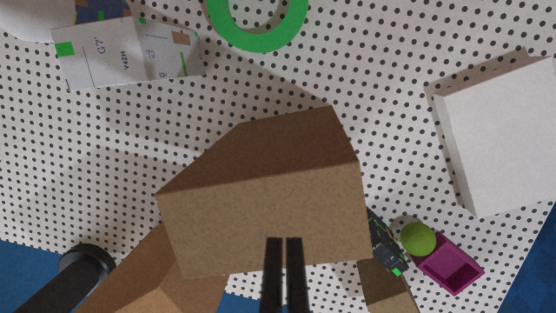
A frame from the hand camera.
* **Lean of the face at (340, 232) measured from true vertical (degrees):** 90
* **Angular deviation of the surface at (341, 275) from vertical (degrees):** 90
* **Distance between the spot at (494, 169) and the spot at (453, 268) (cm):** 16.3
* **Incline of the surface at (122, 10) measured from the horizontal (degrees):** 90
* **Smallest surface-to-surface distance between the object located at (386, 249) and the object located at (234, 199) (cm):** 8.9
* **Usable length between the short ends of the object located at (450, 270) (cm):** 6.1
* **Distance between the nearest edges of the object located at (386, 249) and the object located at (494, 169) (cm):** 10.0
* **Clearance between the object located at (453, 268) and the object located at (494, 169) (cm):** 4.7
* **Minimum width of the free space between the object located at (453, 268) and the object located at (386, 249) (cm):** 5.1
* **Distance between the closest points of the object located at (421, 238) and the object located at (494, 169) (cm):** 5.2
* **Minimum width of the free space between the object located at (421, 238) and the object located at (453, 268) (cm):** 0.4
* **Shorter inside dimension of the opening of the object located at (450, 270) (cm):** 4.3
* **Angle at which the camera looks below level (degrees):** 72
